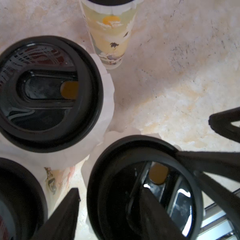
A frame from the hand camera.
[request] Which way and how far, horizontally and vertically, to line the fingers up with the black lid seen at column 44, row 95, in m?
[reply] 0.045 m left, then 0.058 m up
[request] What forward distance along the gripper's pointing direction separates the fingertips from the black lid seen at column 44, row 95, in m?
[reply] Roughly 0.031 m
